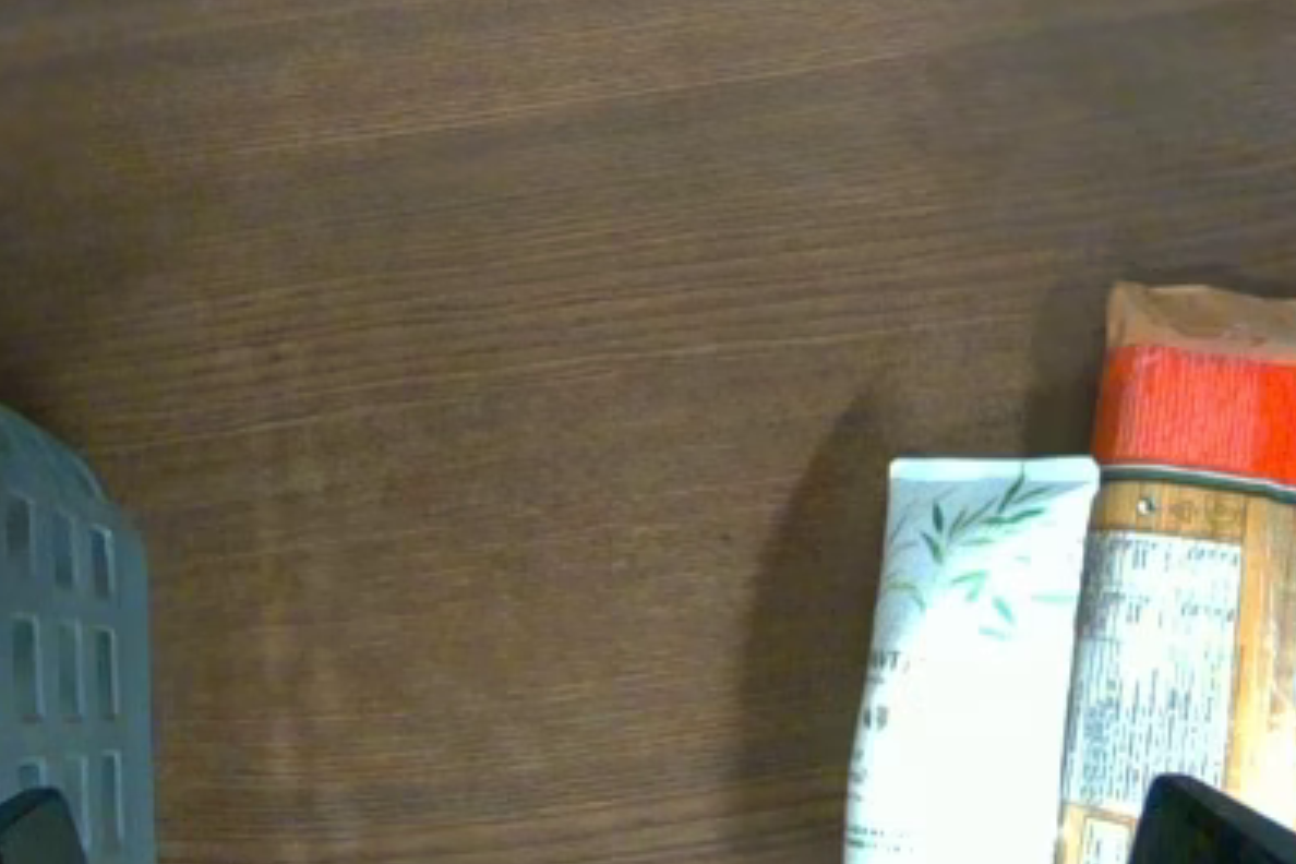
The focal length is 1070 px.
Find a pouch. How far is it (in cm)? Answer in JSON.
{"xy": [973, 731], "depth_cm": 29.7}
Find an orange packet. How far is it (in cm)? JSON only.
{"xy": [1235, 597], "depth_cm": 30.1}
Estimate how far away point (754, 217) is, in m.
0.383
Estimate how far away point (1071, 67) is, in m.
0.382
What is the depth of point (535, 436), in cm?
37.5
